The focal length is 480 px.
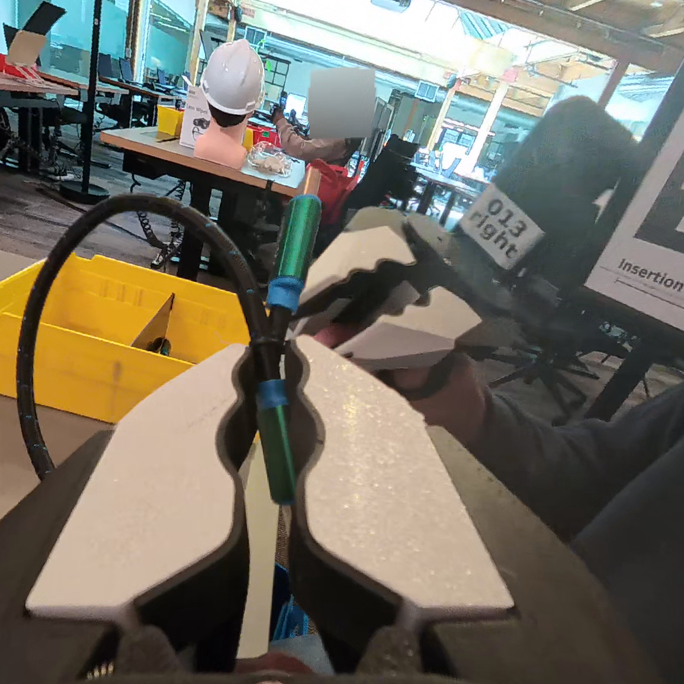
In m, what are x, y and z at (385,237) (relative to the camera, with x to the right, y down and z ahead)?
(0.018, -0.048, 0.238)

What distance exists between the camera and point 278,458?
124 millimetres

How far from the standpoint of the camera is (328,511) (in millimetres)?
74

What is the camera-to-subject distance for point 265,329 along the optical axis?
13.1 cm

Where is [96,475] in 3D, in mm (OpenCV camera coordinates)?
(-43, 23, 75)

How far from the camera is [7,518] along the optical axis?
0.215 feet

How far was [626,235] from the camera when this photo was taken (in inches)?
24.17

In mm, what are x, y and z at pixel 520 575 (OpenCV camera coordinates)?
(24, 33, 68)

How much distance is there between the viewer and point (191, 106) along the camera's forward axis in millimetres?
1899

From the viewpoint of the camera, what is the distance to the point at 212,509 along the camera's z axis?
72mm

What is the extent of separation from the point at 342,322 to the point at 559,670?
19.2cm

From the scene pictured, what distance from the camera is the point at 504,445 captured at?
1.143ft

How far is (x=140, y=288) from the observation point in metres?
0.599
